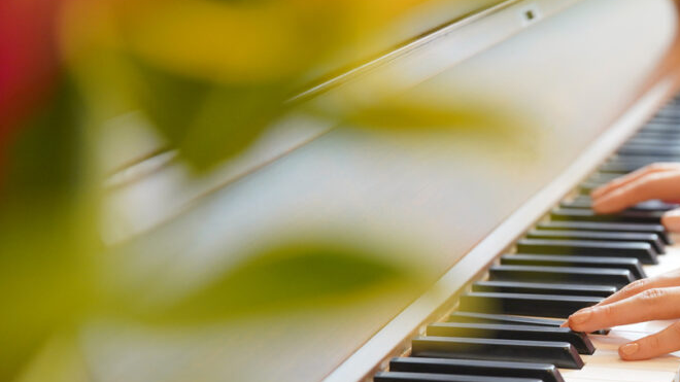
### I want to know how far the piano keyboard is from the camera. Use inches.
Approx. 39.0 inches.

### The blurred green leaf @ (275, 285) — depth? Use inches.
Approx. 19.2 inches.

